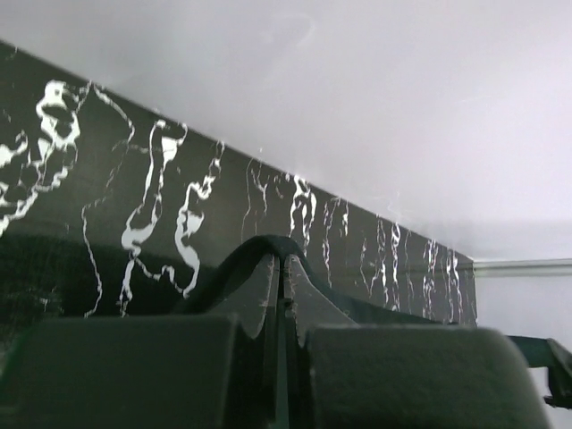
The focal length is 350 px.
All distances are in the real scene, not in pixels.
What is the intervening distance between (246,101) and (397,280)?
37.4 cm

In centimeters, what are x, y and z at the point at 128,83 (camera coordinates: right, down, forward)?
(-11.0, -9.3, 23.8)

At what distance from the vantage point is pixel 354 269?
438mm

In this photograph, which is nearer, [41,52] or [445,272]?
[41,52]

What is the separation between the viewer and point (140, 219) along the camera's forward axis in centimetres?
25.1

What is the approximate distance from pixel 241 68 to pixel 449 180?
252 millimetres

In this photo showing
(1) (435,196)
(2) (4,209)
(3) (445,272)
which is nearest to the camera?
(2) (4,209)

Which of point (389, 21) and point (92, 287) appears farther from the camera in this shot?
point (92, 287)

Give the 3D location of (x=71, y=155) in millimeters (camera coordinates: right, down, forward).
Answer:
(-140, -40, 223)

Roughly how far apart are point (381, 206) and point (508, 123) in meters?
0.22

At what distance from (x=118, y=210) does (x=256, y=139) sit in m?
0.13

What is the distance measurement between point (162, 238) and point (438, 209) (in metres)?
0.36

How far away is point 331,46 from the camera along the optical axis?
190 millimetres

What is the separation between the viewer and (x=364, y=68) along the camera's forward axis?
0.20m

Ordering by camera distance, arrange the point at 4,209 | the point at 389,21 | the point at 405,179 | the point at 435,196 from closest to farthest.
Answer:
the point at 389,21
the point at 4,209
the point at 405,179
the point at 435,196

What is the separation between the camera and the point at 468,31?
0.17 metres

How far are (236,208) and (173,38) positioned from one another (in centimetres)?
15.3

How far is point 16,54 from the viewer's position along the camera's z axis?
0.21m

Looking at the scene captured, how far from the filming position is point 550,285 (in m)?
0.74

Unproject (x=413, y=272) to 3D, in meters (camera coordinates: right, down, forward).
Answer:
(0.202, 0.087, 0.558)

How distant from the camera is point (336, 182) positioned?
0.39 m

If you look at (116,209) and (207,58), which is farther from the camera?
(116,209)

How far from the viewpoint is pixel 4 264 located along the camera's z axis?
191 mm
